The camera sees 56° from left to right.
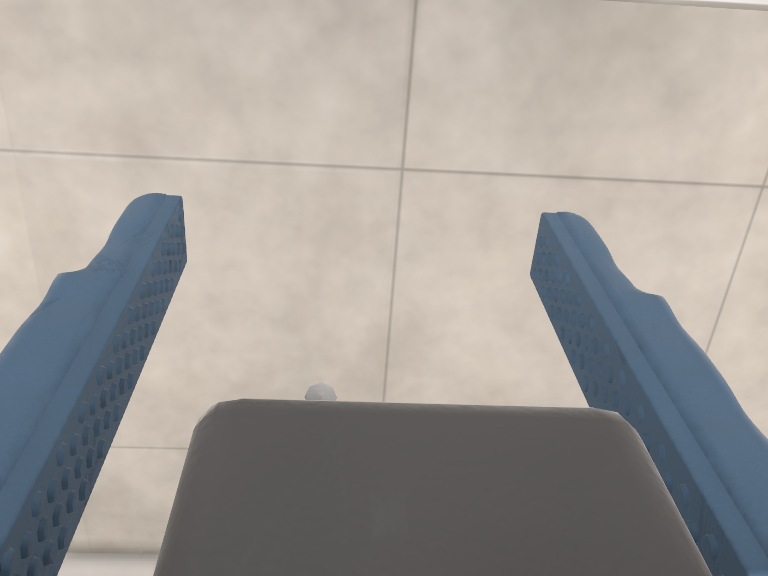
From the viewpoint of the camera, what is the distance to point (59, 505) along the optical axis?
0.092 m

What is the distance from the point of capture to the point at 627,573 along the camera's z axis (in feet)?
0.129

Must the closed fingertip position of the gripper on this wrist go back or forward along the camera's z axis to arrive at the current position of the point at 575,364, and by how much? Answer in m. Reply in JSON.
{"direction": "back", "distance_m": 0.029}

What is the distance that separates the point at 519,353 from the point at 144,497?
0.817 meters

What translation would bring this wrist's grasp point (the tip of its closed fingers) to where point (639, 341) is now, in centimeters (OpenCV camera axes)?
(4.7, 2.1, -4.9)

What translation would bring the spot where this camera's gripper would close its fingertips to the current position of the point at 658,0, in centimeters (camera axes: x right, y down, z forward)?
(14.0, -13.0, 19.0)

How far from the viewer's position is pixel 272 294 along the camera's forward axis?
1264mm

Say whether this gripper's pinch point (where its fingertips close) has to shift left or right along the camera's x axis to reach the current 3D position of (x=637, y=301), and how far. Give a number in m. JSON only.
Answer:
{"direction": "right", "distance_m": 0.051}

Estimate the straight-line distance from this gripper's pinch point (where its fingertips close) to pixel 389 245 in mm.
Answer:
1060

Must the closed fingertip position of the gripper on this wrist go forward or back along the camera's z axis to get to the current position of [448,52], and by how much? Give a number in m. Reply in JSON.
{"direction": "forward", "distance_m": 0.905}

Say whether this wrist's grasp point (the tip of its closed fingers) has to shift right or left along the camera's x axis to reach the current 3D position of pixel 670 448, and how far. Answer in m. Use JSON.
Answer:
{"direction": "right", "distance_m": 0.044}

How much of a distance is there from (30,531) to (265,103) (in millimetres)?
1070

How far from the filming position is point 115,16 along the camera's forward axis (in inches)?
40.55

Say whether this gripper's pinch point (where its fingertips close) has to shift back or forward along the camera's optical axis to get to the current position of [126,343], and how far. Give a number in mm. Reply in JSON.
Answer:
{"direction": "back", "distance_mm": 50}

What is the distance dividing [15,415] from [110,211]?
1.161 metres

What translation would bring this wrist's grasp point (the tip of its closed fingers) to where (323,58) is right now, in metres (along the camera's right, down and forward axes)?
(-0.084, -0.326, 0.902)

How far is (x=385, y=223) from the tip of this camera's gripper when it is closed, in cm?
104.2

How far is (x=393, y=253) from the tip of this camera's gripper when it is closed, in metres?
1.067

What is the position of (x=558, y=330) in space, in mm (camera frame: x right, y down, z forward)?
(36, 9, 149)

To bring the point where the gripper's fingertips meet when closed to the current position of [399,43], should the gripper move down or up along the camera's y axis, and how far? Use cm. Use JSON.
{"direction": "up", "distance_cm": 34.6}
